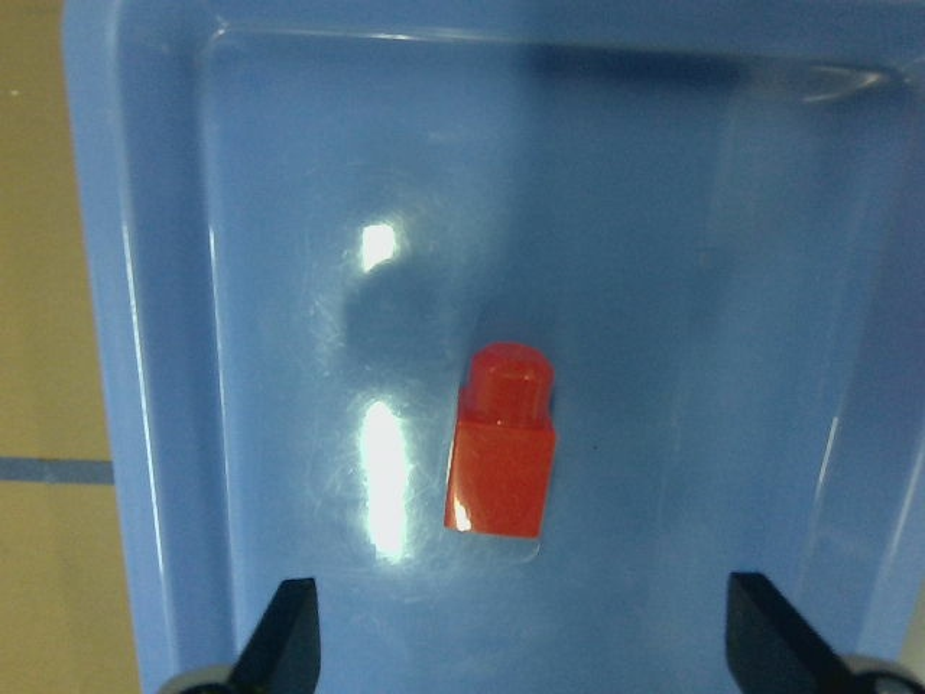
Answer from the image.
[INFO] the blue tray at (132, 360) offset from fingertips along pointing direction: 1.8 in
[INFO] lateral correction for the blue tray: left
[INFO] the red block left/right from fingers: 0.1 in to the left
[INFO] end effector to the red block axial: 1.8 in
